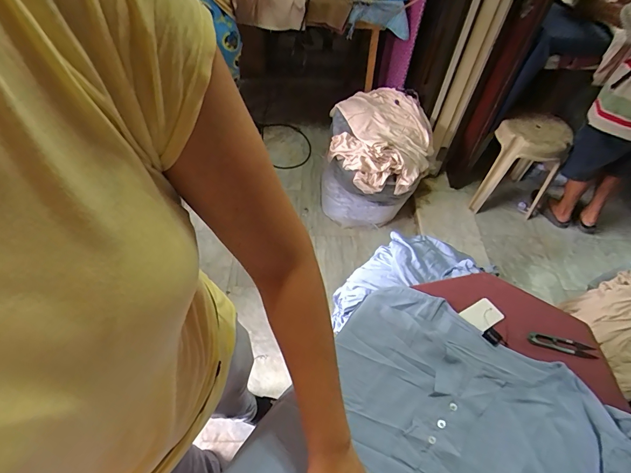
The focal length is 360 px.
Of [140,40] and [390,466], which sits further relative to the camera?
[390,466]

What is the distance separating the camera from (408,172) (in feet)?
4.942

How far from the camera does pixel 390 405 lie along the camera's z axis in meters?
0.518

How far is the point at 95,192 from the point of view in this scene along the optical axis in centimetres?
20.9

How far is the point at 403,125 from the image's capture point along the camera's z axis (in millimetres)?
1581

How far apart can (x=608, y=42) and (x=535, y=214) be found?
77.1cm

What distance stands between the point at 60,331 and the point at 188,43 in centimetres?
18.9

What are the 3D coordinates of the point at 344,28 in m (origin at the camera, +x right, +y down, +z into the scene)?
(0.125, -0.899, 1.537)

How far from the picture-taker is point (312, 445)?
1.308ft

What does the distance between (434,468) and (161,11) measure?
0.563 m

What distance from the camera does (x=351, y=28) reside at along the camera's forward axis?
59.97 inches

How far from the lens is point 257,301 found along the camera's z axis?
145.7 centimetres

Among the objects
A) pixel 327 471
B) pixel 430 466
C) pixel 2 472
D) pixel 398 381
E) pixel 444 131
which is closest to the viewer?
pixel 2 472

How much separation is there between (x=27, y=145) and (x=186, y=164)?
0.347 ft

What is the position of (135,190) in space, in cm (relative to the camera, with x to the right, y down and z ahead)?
(-11.6, -3.0, 23.2)

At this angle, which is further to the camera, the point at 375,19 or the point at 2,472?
the point at 375,19

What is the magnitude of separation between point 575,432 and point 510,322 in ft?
0.552

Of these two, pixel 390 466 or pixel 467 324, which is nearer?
pixel 390 466

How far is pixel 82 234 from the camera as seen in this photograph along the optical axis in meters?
0.207

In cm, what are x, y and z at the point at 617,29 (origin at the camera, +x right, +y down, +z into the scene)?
(100.6, -68.9, 116.5)

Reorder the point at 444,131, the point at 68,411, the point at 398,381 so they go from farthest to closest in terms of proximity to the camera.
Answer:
the point at 444,131, the point at 398,381, the point at 68,411

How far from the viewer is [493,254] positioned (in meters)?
1.663

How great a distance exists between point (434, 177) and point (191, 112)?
1.857m
